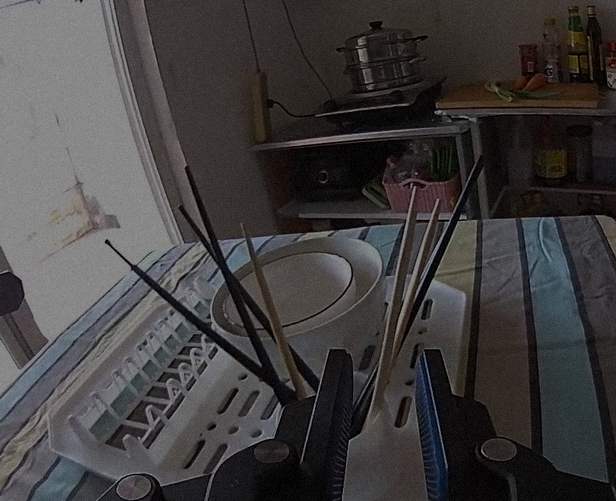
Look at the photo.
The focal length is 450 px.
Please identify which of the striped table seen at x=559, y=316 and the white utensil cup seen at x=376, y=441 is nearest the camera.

The white utensil cup is closer to the camera.

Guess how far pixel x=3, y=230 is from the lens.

Pixel x=3, y=230 sits about 2.86 m away.

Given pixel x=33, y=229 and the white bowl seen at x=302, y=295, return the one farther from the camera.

My answer is pixel x=33, y=229.

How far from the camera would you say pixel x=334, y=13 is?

It's roughly 1.60 m from the lens.

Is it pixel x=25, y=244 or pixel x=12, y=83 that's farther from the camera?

Pixel x=25, y=244, by depth.

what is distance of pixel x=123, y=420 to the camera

Pixel x=123, y=420 sits about 0.39 m away.

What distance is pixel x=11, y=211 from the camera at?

About 2.81 m.

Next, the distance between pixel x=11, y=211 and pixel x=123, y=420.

My estimate is 3.20 m.

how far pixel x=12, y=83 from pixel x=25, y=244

About 1.48 m.

